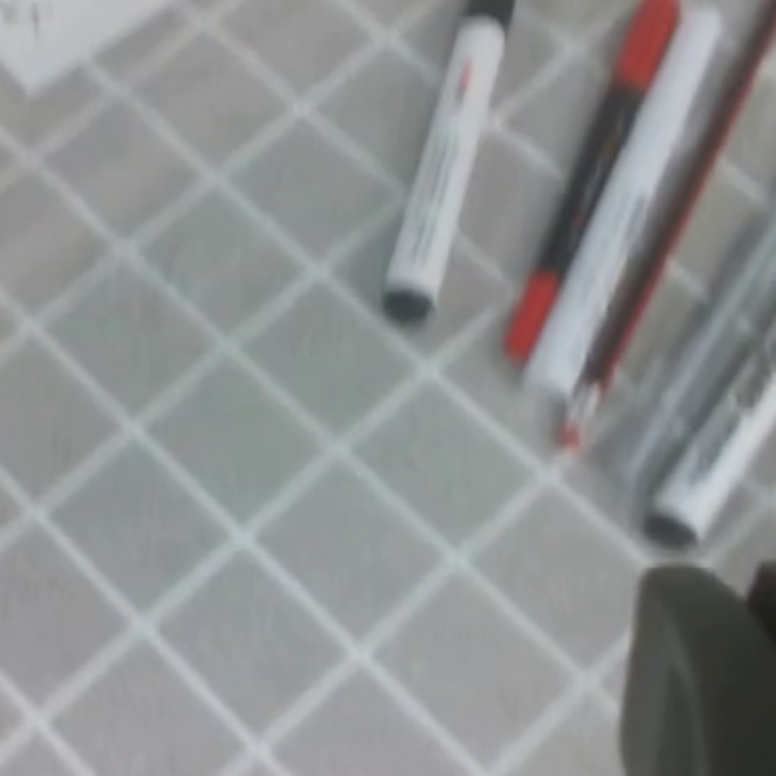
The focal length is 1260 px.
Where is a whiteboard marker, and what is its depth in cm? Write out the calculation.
Position in the image: (420, 259)
Edge pixels: (433, 122), (481, 136)
Size in pixels = √((481 − 433)² + (136 − 122)²) = 50 px
Real size ≈ 1.6 cm
Depth = focal length × real size / size in pixels = 1260 × 1.6 / 50 = 40.3 cm
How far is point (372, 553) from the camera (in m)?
0.359
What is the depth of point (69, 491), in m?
0.369
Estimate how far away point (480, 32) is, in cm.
40.9
